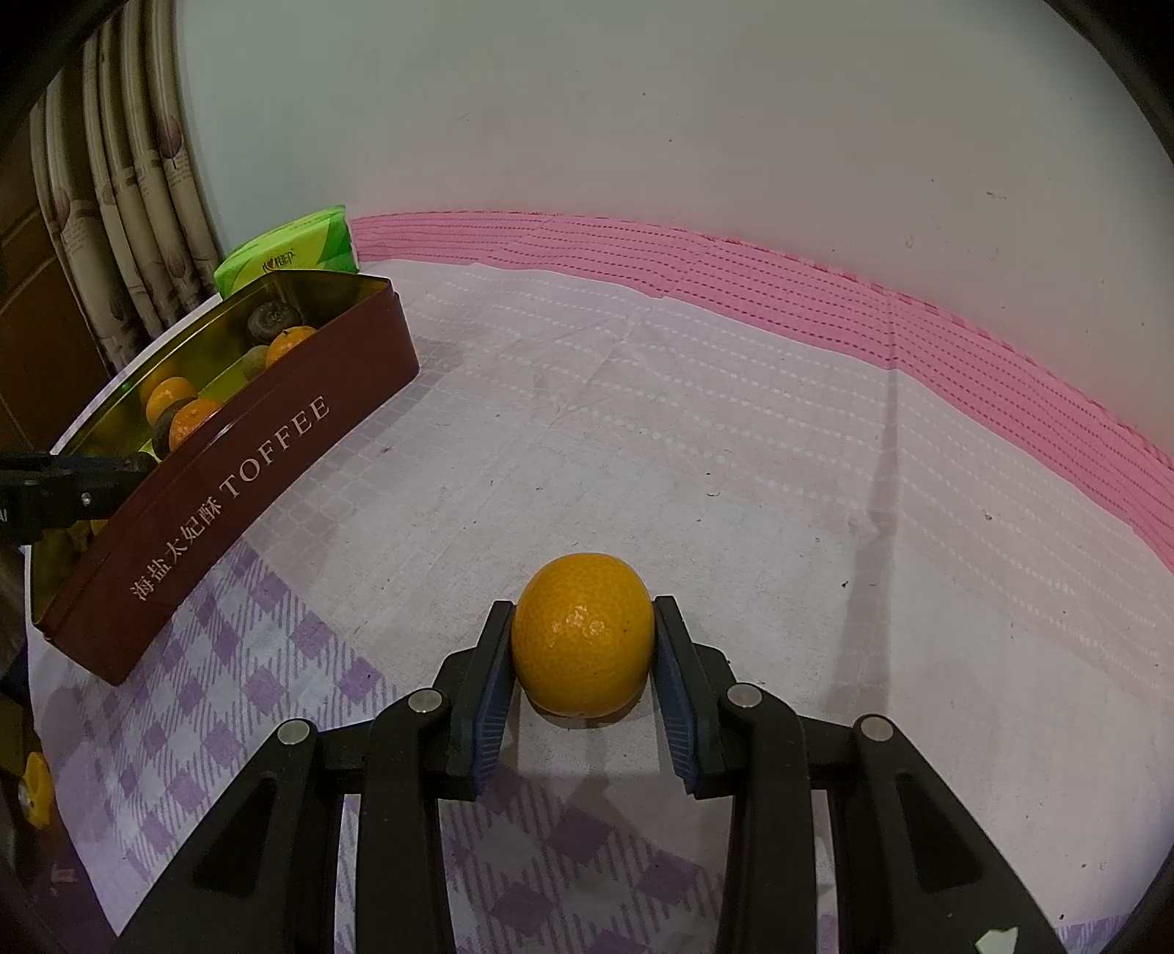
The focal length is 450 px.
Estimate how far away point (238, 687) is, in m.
0.109
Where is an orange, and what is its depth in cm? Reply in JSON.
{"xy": [582, 635], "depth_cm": 9.4}
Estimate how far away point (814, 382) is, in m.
0.198
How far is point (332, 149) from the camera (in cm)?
43.2
